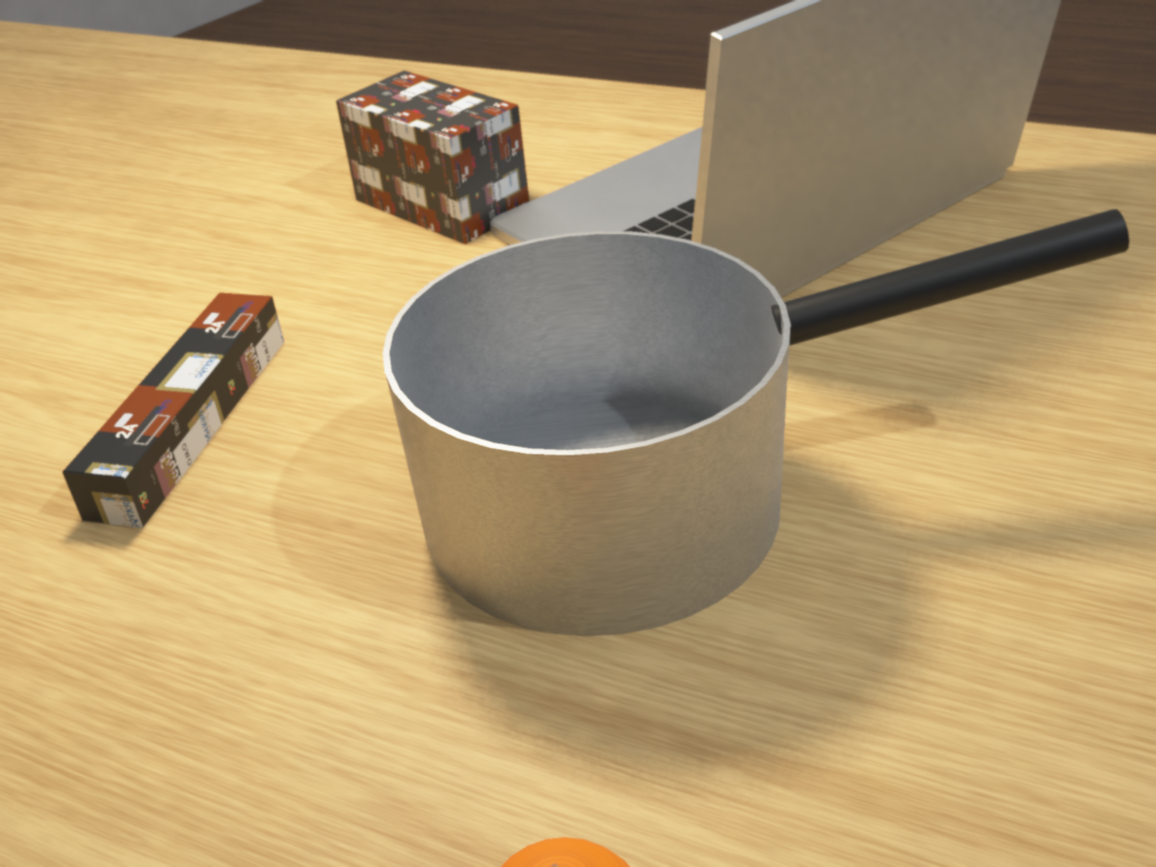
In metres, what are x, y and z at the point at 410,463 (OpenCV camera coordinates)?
(-0.082, 0.015, 0.627)

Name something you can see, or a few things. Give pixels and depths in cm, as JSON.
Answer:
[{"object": "box", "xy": [173, 411], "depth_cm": 74.0}]

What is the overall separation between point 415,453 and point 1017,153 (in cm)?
61.4

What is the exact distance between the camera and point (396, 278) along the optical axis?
36.14 inches

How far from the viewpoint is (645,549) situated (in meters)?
0.590

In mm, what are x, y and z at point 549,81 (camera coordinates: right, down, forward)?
(-26, -328, 1191)

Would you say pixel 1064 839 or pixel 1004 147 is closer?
pixel 1064 839

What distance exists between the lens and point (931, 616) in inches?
24.20

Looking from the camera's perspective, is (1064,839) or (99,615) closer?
(1064,839)

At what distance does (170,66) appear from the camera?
1303 mm

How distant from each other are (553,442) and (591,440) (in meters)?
0.022

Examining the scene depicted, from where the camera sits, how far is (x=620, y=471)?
558 millimetres

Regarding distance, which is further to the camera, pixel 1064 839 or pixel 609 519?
pixel 609 519

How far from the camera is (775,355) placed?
0.654 metres

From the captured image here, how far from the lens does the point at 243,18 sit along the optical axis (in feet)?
11.828

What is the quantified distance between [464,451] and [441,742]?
0.132 m

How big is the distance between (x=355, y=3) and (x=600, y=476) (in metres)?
3.377

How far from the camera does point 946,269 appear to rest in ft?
2.041
